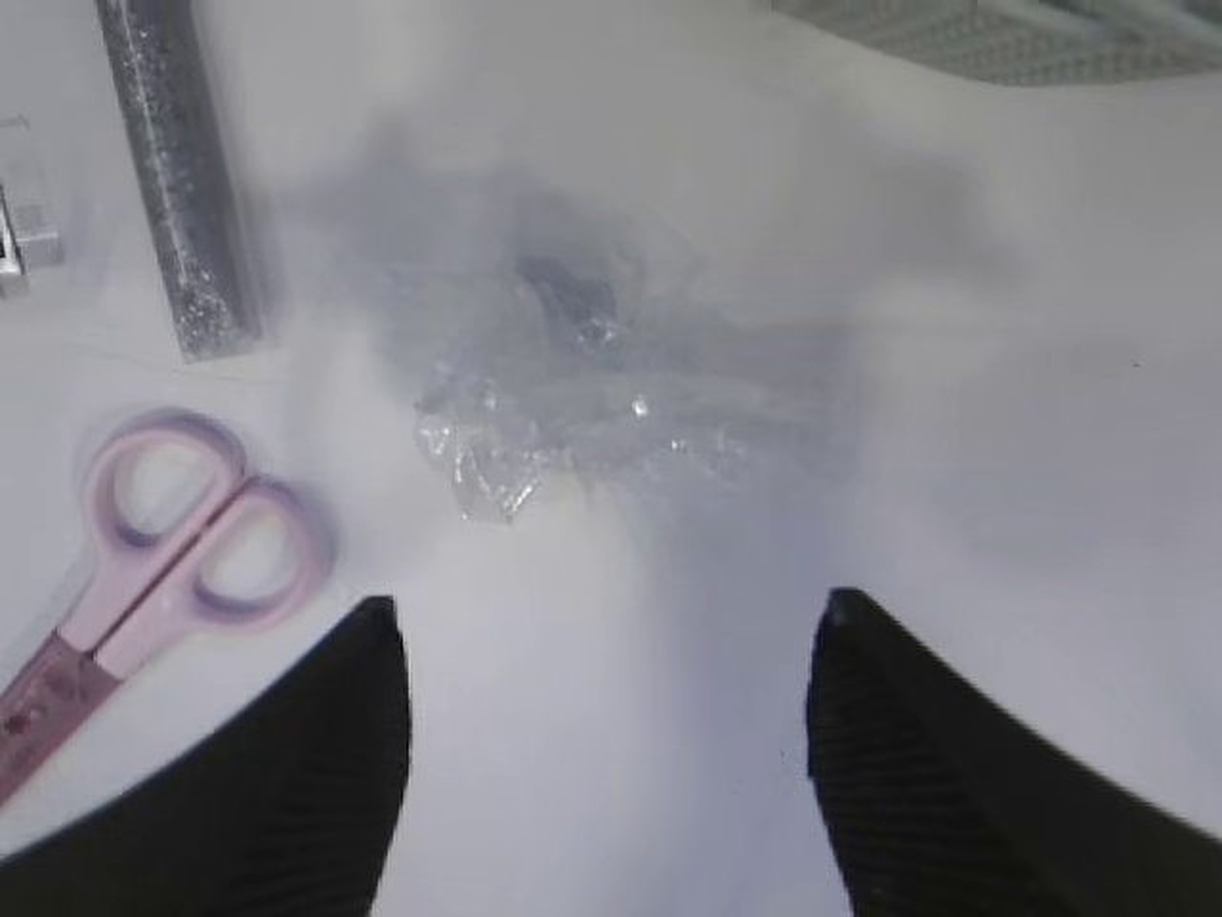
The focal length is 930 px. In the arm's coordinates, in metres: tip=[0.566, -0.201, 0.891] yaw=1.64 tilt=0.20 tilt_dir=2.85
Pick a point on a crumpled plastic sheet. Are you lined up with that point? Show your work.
Crumpled plastic sheet: pixel (583, 411)
Going straight down, the gripper lands at: (567, 433)
Error right in the picture ≈ 0.004 m
Error up in the picture ≈ 0.005 m
Picture right, in the arm's axes = (cos(yaw), sin(yaw)) = (cos(1.64), sin(1.64)) = (-0.069, 0.998)
Picture up, in the arm's axes = (-sin(yaw), cos(yaw)) = (-0.998, -0.069)
Move = error right × picture right + error up × picture up = 0.004 × (-0.069, 0.998) + 0.005 × (-0.998, -0.069) = (-0.005, 0.004) m
Target = tip + move = (0.566, -0.201) + (-0.005, 0.004) = (0.561, -0.197) m
Length of the move = √((-0.005)² + 0.004²) = 0.006 m
Lined up (within 0.02 m)? 0.006 < 0.02, so yes
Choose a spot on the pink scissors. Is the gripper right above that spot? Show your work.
Pink scissors: pixel (163, 566)
Going straight down, the gripper lands at: (567, 433)
Error right in the picture ≈ -0.089 m
Error up in the picture ≈ -0.026 m
Picture right, in the arm's axes = (cos(yaw), sin(yaw)) = (cos(1.64), sin(1.64)) = (-0.069, 0.998)
Picture up, in the arm's axes = (-sin(yaw), cos(yaw)) = (-0.998, -0.069)
Move = error right × picture right + error up × picture up = -0.089 × (-0.069, 0.998) + (-0.026) × (-0.998, -0.069) = (0.032, -0.087) m
Target = tip + move = (0.566, -0.201) + (0.032, -0.087) = (0.598, -0.288) m
Length of the move = √(0.032² + (-0.087)²) = 0.093 m
Lined up (within 0.02 m)? 0.093 ≥ 0.02, so no
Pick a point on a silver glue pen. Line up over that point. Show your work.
Silver glue pen: pixel (178, 182)
Going straight down, the gripper lands at: (567, 433)
Error right in the picture ≈ -0.078 m
Error up in the picture ≈ 0.056 m
Picture right, in the arm's axes = (cos(yaw), sin(yaw)) = (cos(1.64), sin(1.64)) = (-0.069, 0.998)
Picture up, in the arm's axes = (-sin(yaw), cos(yaw)) = (-0.998, -0.069)
Move = error right × picture right + error up × picture up = -0.078 × (-0.069, 0.998) + 0.056 × (-0.998, -0.069) = (-0.051, -0.082) m
Target = tip + move = (0.566, -0.201) + (-0.051, -0.082) = (0.515, -0.283) m
Length of the move = √((-0.051)² + (-0.082)²) = 0.097 m
Already lined up (within 0.02 m)? 0.097 ≥ 0.02, so no
